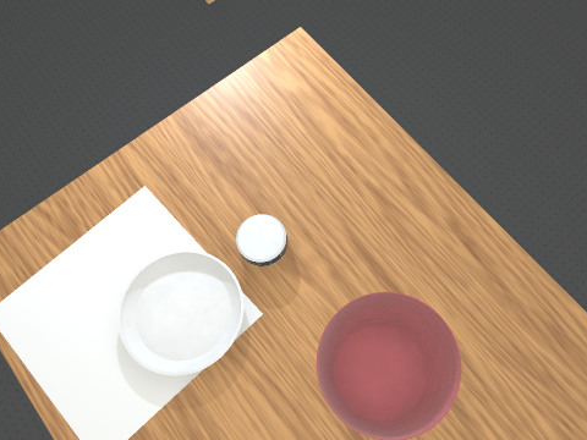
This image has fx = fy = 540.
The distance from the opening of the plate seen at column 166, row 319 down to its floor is 1.5 cm.
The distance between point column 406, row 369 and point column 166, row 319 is 39.9 cm.
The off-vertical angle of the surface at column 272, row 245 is 89°.
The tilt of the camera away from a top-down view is 20°.
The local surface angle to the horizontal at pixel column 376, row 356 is 0°.
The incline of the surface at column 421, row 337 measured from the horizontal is 75°.
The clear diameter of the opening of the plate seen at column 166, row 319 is 19.7 cm.
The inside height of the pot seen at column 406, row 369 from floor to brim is 14.6 cm.
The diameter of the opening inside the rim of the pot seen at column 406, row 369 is 18.9 cm.
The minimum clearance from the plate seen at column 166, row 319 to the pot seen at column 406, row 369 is 15.2 cm.
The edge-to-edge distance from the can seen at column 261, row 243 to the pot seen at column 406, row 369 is 16.4 cm.
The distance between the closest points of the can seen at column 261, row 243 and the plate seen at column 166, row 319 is 3.0 cm.
